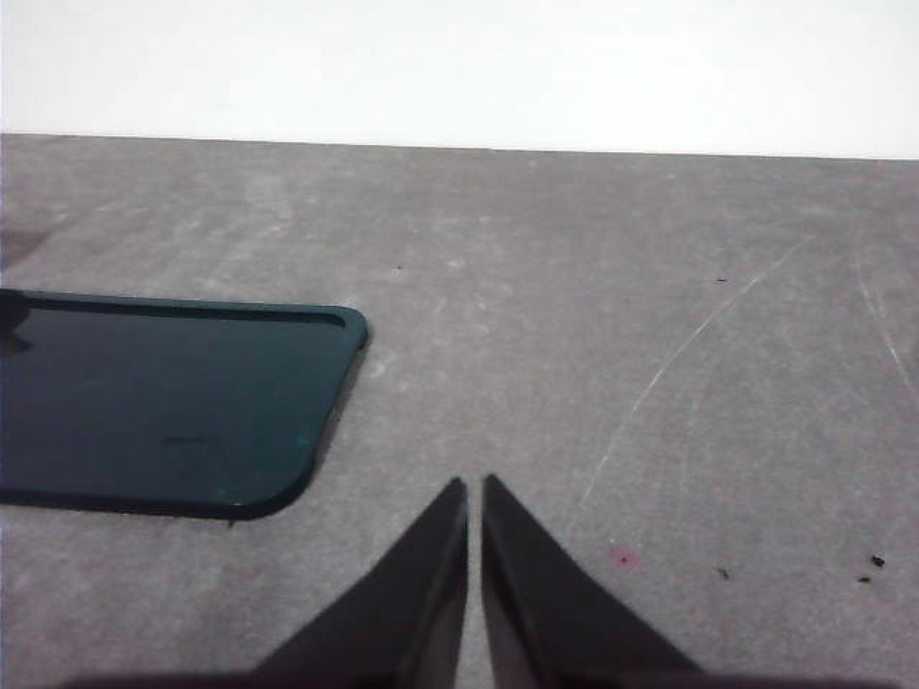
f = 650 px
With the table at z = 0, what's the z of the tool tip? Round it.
5 in
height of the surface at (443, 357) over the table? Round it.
0 in
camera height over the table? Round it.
8 in
